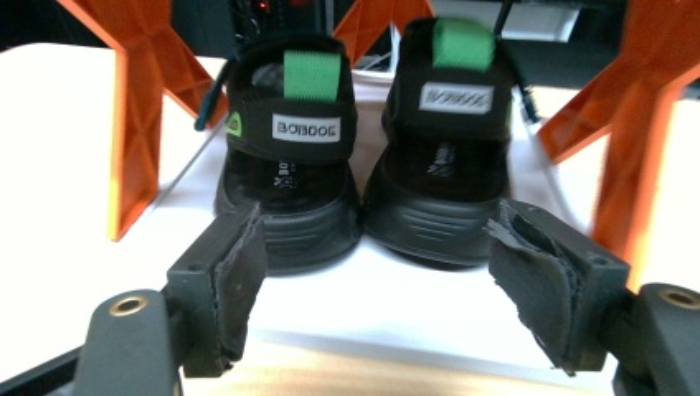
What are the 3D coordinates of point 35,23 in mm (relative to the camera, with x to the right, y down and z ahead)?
(-834, -462, 950)

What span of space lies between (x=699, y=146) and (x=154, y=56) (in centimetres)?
38.2

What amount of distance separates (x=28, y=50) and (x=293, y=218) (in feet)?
1.451

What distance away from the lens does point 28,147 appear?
0.837 feet

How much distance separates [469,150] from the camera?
0.159m

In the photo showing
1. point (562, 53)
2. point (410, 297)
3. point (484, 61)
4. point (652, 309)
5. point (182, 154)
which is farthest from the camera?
point (562, 53)

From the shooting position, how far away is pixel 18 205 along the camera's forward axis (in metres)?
0.210

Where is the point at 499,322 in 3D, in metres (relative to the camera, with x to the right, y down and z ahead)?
(0.062, 0.051, 0.147)

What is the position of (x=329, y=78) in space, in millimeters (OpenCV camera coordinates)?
(-7, -43, 128)

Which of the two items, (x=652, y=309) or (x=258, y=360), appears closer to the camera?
(x=652, y=309)

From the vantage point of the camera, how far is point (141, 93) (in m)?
0.177

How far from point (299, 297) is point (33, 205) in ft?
0.582

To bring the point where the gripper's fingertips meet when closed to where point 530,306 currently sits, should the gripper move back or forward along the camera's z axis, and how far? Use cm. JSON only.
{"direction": "back", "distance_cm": 3.1}

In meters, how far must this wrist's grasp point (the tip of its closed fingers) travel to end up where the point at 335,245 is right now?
0.054

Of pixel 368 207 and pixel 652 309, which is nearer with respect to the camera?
pixel 652 309

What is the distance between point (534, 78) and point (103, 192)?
1.037 meters

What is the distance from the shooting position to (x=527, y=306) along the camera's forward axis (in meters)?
0.083

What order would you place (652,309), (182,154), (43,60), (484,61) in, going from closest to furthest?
(652,309)
(484,61)
(182,154)
(43,60)

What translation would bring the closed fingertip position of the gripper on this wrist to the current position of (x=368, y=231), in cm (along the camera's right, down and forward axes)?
(0.1, 1.0, 6.3)

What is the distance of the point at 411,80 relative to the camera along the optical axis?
0.449 ft

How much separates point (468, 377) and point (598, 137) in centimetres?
14.2

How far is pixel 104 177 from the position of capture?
9.11 inches

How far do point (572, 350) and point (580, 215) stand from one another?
0.153m

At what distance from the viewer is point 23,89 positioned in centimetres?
32.2

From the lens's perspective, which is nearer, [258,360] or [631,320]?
[631,320]

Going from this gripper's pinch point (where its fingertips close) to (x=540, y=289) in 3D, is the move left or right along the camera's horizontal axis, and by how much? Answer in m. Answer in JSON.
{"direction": "right", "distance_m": 0.033}

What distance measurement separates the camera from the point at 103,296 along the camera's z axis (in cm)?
15.4
